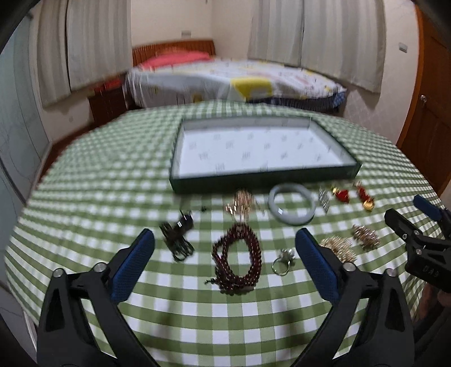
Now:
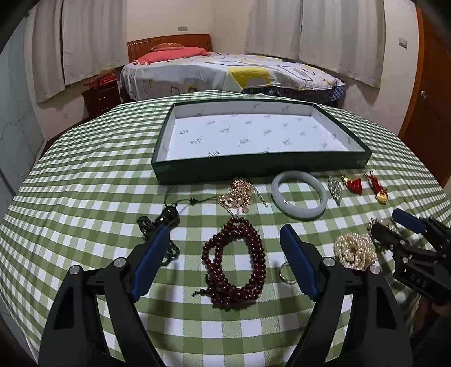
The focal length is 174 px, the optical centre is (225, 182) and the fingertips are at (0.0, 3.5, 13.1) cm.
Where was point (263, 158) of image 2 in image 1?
[262, 173]
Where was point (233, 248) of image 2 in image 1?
[236, 247]
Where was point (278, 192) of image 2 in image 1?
[274, 202]
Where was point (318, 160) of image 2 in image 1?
[310, 173]
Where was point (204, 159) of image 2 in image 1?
[212, 173]
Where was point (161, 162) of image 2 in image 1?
[176, 175]
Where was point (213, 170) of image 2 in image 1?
[220, 183]
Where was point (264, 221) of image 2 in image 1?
[262, 226]
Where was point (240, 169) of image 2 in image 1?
[242, 181]
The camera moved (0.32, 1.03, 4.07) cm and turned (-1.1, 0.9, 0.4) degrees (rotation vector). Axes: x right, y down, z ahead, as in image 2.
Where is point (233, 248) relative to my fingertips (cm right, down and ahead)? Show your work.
Same point in image 1: (236, 247)
Lens distortion: small
Corrected for the turn = (236, 247) rotated by (1.1, -0.9, -0.4) degrees = (234, 243)
Parallax in y = 243 - 248 = -5 px, too small to triangulate
Estimated depth: about 14.5 cm
Right of the camera: about 0.7 cm
Down from the camera: about 5.8 cm
From the fingertips = (right, down, depth) - fingertips = (0.7, 5.8, 14.5) - (0.0, 3.5, 13.1) = (0.7, 2.3, 1.4) cm
If I closed now, would that point be between the fingertips? no
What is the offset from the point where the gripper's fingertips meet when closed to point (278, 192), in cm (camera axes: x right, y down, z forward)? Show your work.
Same point in image 1: (274, 202)
Lens distortion: small
Corrected for the turn = (274, 202) rotated by (1.1, -0.9, -0.4) degrees = (271, 198)
Parallax in x = 271 - 278 = -7 px, too small to triangulate
Estimated depth: about 18.1 cm
Right of the camera: about 5.7 cm
Down from the camera: about 1.1 cm
From the fingertips = (right, down, depth) - fingertips = (5.7, 1.1, 18.1) - (0.0, 3.5, 13.1) = (5.7, -2.4, 5.0) cm
If I closed now, would that point be between the fingertips? no
